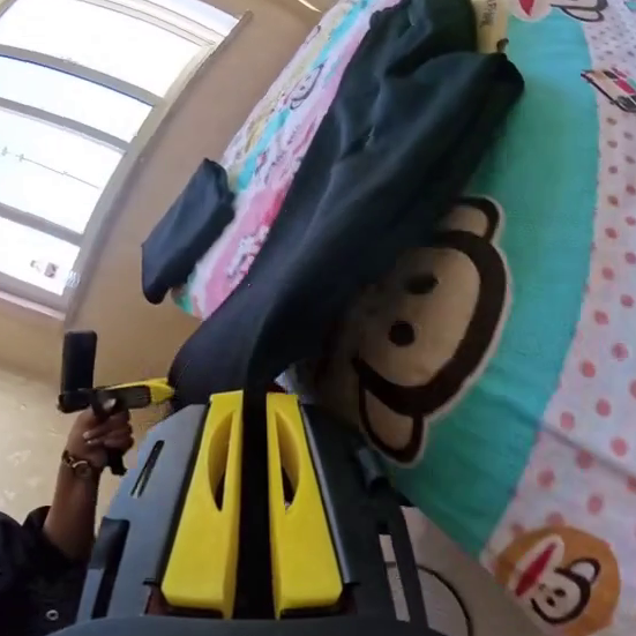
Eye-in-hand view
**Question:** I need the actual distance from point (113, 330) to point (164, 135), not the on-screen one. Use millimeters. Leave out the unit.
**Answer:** 931

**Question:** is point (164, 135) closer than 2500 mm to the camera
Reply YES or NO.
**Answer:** YES

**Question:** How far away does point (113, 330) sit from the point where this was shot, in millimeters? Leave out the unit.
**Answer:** 1325

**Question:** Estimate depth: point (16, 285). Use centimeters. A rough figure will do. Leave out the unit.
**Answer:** 114

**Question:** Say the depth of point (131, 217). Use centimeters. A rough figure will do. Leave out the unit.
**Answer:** 128

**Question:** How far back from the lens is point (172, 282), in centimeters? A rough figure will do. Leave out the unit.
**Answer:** 72

